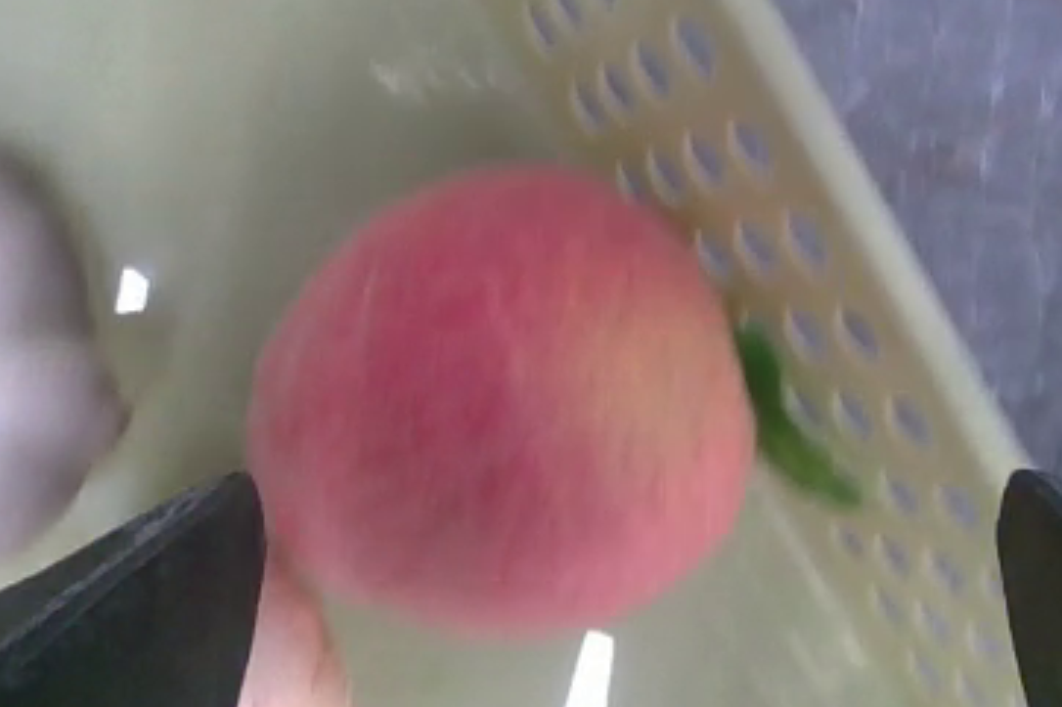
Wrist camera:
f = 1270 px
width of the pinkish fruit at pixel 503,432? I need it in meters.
That'd be about 0.069 m.
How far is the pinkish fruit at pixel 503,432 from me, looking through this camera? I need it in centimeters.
Looks like 16.3 cm.
